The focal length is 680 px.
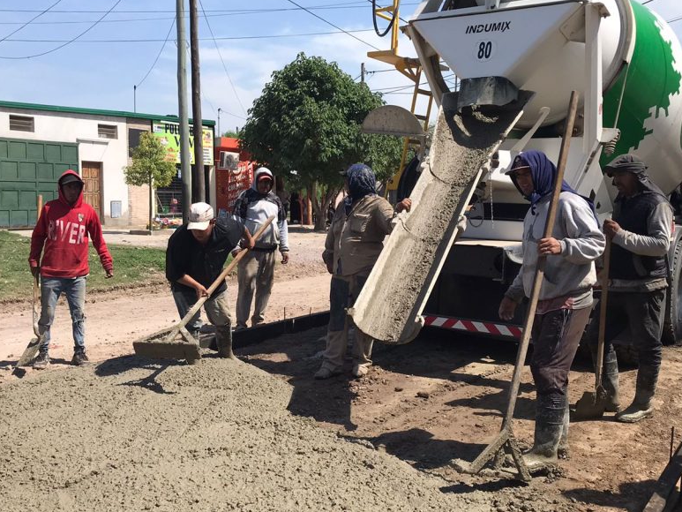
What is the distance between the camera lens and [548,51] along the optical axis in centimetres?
563

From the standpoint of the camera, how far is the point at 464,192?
5.52 meters

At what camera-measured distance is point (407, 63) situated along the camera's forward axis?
271 inches

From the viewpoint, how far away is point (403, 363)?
663cm

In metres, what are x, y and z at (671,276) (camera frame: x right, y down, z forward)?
(3.27, 0.20, 6.72)

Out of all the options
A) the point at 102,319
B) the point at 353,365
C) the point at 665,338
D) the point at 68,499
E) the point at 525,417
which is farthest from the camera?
the point at 102,319

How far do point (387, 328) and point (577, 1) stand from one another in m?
3.00

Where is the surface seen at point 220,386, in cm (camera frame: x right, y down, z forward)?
(-92, 99, 523)

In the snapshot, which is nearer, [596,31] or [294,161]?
[596,31]

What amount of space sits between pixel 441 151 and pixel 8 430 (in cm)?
391

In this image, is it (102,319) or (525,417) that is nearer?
(525,417)

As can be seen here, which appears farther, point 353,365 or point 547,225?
point 353,365

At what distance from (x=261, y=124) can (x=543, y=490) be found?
61.0 feet

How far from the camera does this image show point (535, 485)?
3.89 m

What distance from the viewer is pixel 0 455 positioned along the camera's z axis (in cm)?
392

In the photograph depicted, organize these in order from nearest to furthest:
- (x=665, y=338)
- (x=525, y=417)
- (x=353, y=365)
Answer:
(x=525, y=417)
(x=353, y=365)
(x=665, y=338)

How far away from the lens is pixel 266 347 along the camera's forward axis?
714cm

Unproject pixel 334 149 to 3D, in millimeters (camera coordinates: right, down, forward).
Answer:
(-186, -3224, 20613)

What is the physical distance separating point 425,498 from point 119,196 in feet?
71.3

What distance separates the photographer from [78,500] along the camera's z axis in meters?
3.42

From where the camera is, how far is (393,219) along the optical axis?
5.55 m

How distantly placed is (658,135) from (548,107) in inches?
69.1

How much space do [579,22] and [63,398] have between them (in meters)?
4.88
